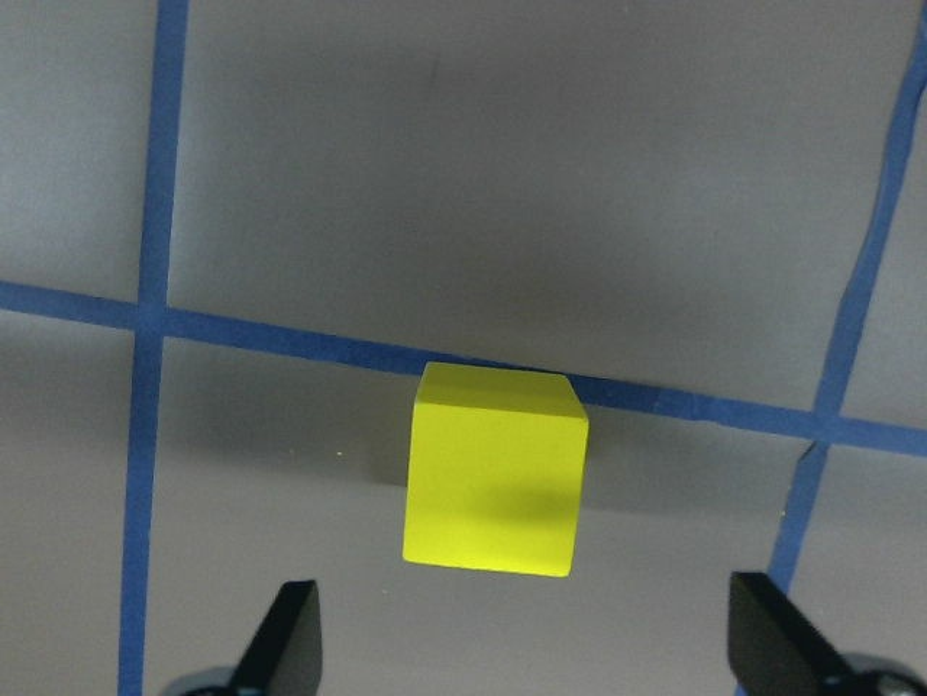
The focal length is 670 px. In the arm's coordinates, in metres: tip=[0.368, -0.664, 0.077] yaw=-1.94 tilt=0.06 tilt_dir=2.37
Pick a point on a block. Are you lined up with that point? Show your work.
Block: pixel (496, 470)
Spot straight below the gripper: (515, 543)
Error right in the picture ≈ -0.005 m
Error up in the picture ≈ 0.022 m
Picture right, in the arm's axes = (cos(yaw), sin(yaw)) = (cos(-1.94), sin(-1.94)) = (-0.361, -0.933)
Picture up, in the arm's axes = (-sin(yaw), cos(yaw)) = (0.933, -0.361)
Move = error right · picture right + error up · picture up = -0.005 · (-0.361, -0.933) + 0.022 · (0.933, -0.361) = (0.022, -0.003) m
Target = tip + move = (0.368, -0.664) + (0.022, -0.003) = (0.390, -0.667) m
Length of the move = √(0.022² + (-0.003)²) = 0.022 m
Lined up (within 0.02 m)? 0.022 ≥ 0.02, so no
